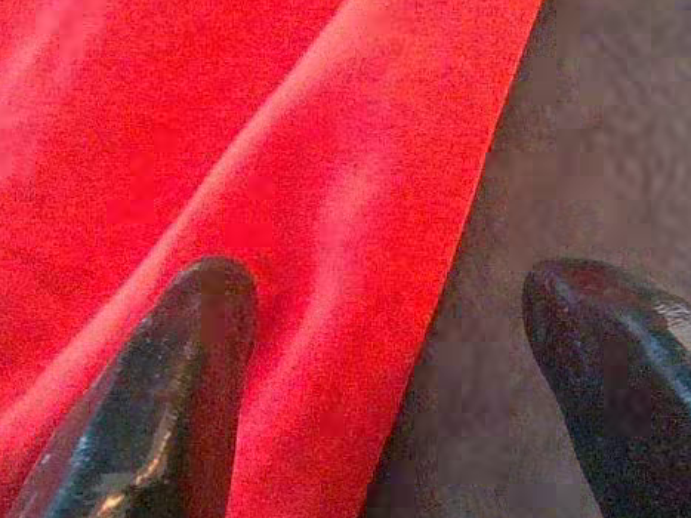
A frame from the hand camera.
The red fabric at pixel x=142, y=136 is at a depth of 13.5 cm.
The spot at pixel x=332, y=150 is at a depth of 11.4 cm.
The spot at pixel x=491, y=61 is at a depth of 12.3 cm.
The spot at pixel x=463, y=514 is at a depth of 11.8 cm.
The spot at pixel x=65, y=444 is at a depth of 5.9 cm.
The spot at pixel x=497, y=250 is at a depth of 12.5 cm.
